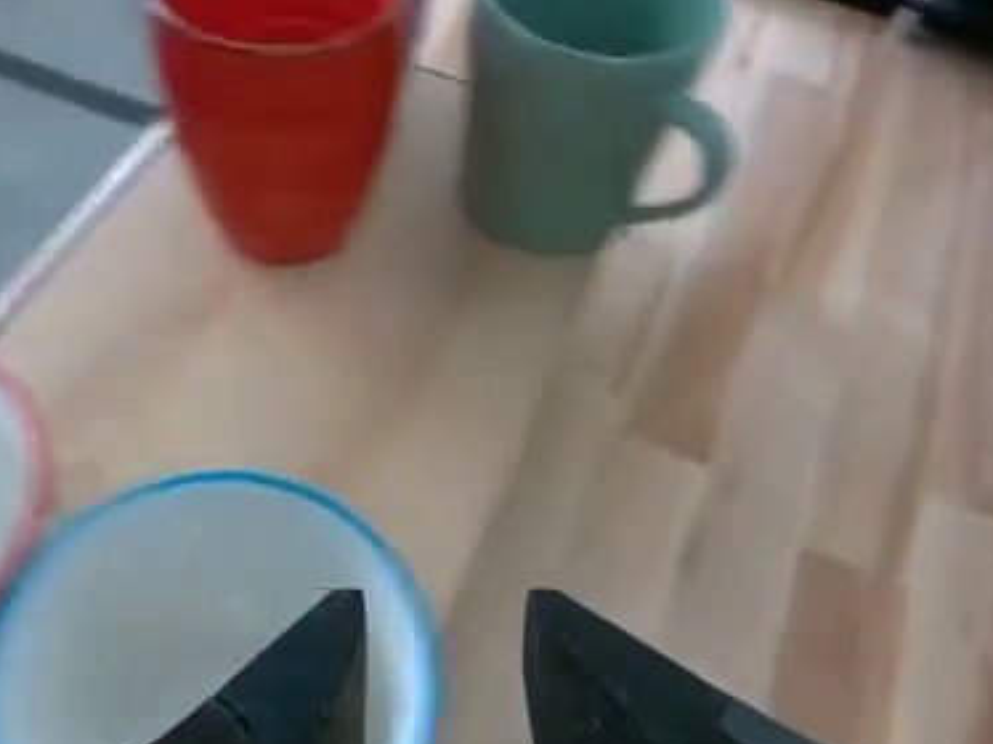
Which way, left or right, should a helper shove the teal green mug at column 588, row 59, as seen by the camera, so the gap between it and the gripper shrinks?
=> left
Which of the red mug at column 280, row 62 or the teal green mug at column 588, row 59 would a right-to-left scan of the image pass over second?
=> the red mug
